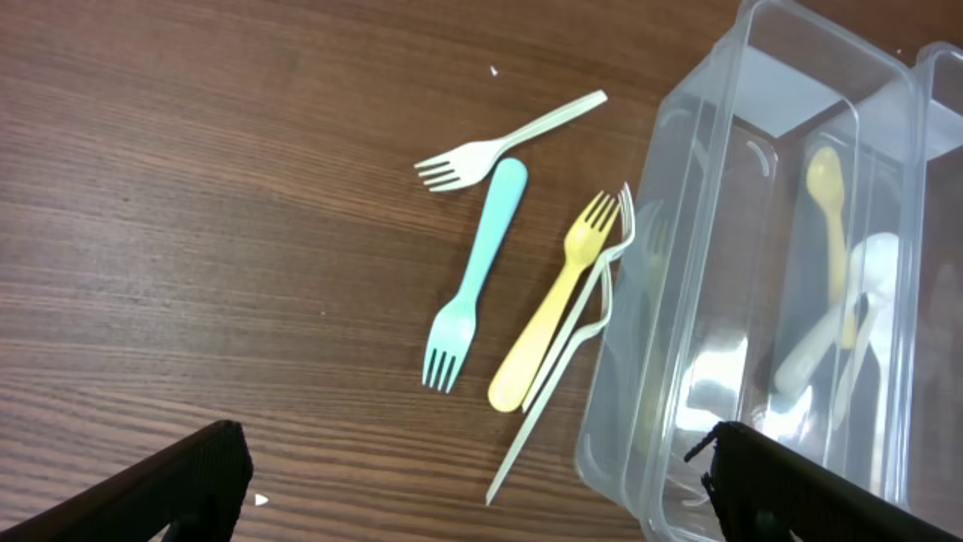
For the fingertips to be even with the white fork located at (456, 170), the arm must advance 24.4 centimeters.
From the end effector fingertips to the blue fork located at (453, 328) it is 19.9 centimeters.
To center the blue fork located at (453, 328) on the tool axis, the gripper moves 1.6 centimeters to the left and 8.7 centimeters down.
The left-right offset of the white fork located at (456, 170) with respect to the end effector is 1.6 centimeters to the left.
